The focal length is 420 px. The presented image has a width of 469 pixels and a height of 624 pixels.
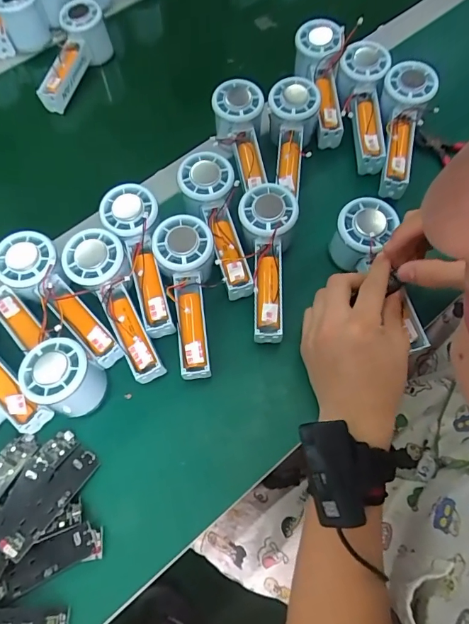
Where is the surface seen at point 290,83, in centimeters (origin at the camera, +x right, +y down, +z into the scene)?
(6.4, -25.9, 47.8)

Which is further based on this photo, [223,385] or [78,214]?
[78,214]

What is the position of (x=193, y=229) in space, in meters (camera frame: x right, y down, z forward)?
(-0.039, -0.079, 0.401)

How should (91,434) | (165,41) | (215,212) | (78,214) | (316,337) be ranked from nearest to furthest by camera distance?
(316,337)
(91,434)
(215,212)
(165,41)
(78,214)

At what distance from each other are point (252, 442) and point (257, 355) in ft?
0.269

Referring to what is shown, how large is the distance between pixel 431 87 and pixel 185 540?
52.4 centimetres

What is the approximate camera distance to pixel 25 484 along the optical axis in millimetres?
357

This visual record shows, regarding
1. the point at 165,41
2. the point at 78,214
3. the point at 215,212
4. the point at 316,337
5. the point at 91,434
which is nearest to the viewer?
the point at 316,337

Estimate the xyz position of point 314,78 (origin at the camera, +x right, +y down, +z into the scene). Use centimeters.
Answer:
(9.8, -28.7, 51.6)

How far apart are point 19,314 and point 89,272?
0.085 metres

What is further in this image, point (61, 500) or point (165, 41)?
point (165, 41)

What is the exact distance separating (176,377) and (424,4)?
671 millimetres

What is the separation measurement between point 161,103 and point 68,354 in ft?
1.924

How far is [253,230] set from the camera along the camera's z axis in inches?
16.02

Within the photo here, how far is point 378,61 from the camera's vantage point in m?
0.487

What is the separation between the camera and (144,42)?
717 millimetres

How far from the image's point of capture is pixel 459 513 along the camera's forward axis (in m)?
0.311

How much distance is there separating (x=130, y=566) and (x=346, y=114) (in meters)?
0.491

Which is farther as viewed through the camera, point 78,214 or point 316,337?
point 78,214

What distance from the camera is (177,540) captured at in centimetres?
34.6

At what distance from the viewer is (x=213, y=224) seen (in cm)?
44.3

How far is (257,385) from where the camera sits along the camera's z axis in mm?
403

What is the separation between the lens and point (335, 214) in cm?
49.8
